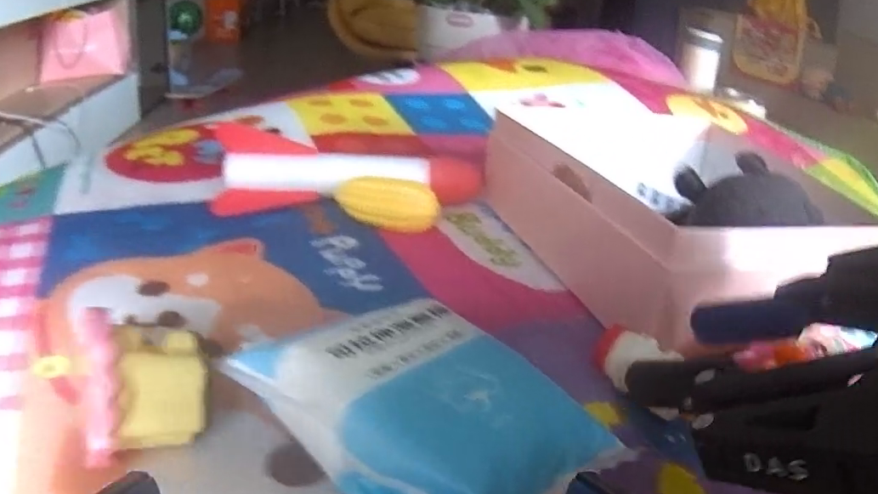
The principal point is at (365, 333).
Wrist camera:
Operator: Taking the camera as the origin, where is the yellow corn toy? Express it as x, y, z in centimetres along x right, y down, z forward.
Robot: (1.7, -6.9, 37.1)
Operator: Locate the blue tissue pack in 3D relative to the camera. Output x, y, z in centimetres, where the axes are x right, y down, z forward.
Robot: (2.0, 2.3, 18.4)
